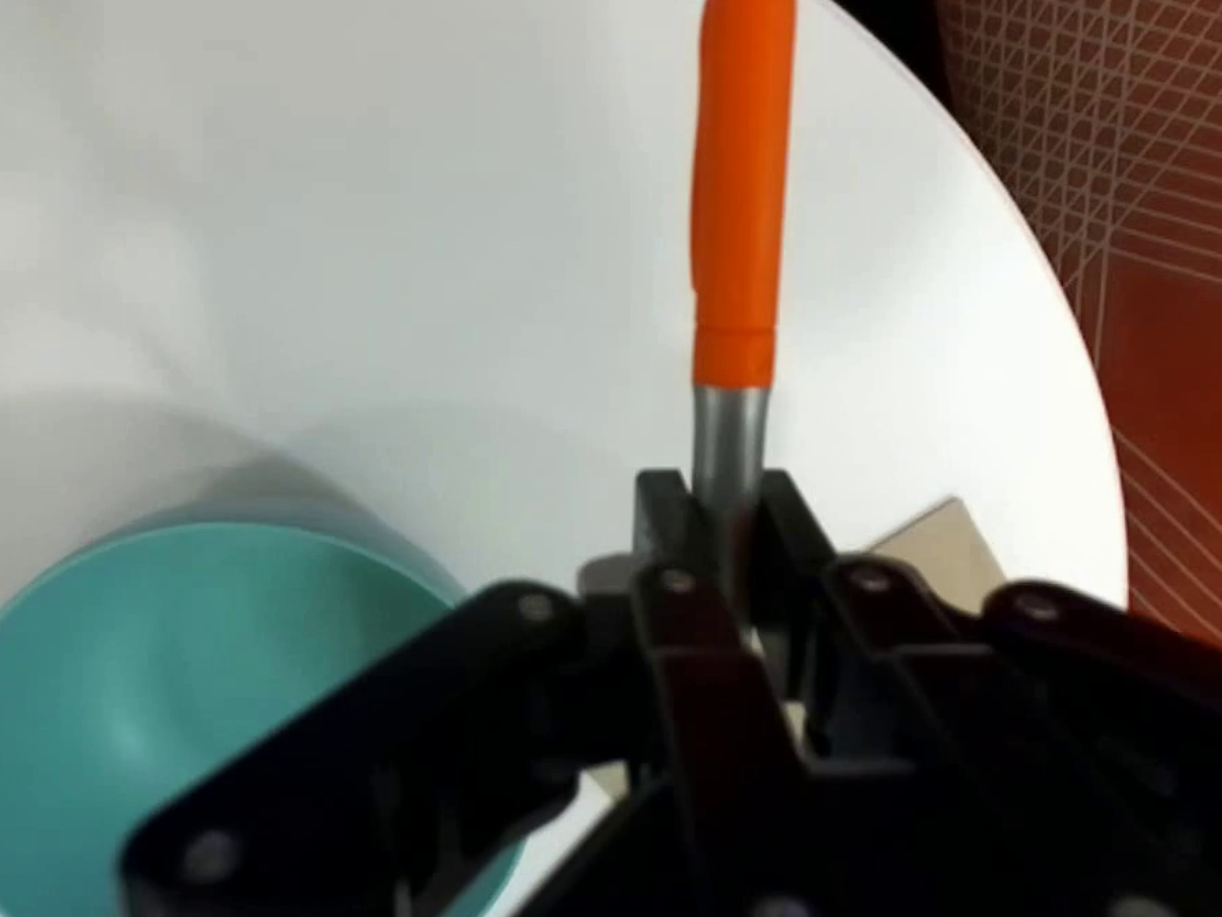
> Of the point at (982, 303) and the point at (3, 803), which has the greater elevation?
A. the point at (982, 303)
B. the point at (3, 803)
B
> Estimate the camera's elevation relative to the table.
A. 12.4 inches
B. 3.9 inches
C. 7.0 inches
A
